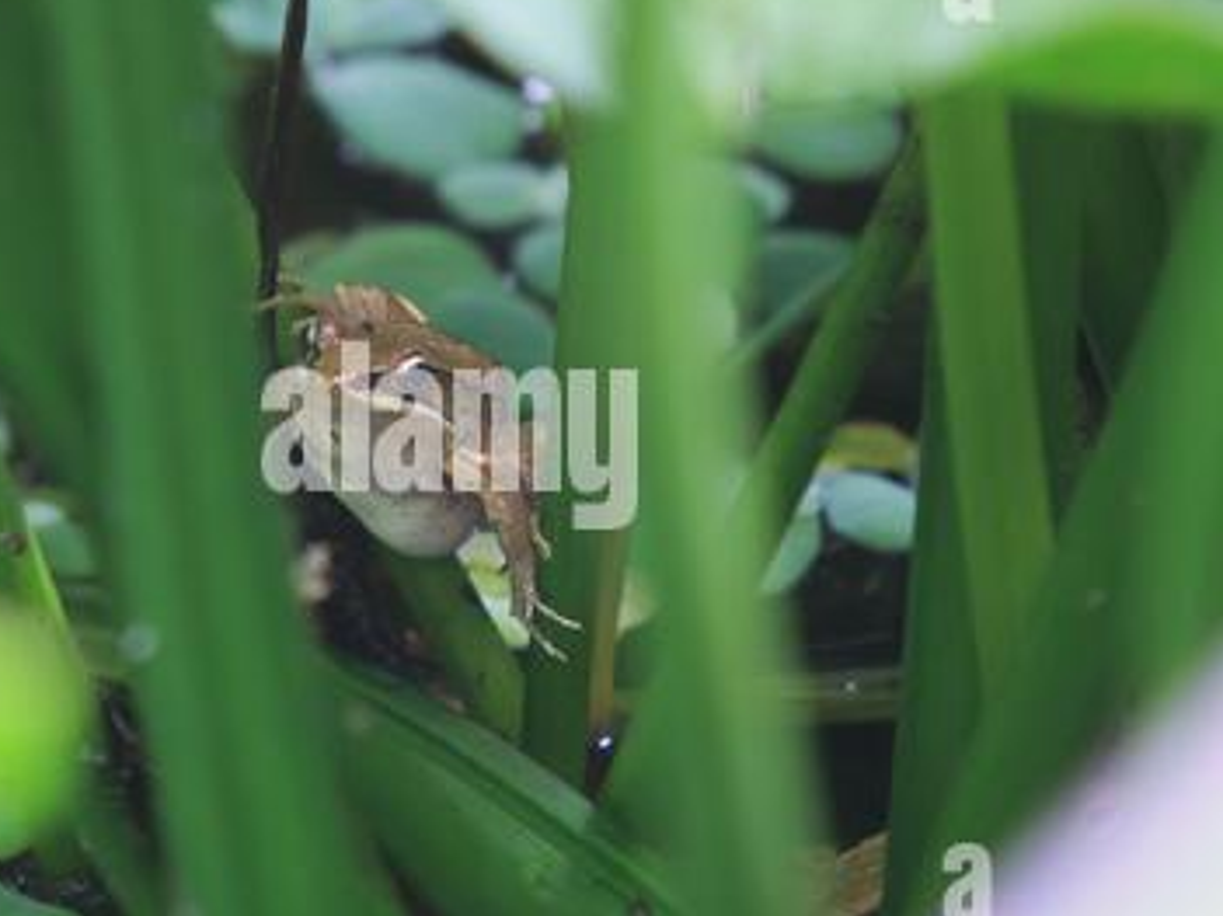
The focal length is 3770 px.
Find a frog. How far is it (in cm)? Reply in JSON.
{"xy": [385, 405], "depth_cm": 43.8}
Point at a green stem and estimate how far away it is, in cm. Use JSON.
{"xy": [841, 343], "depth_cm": 42.9}
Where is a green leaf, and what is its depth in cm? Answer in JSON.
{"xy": [500, 837], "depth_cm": 39.2}
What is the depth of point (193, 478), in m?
0.310
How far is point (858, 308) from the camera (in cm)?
42.6
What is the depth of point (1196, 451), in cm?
32.1
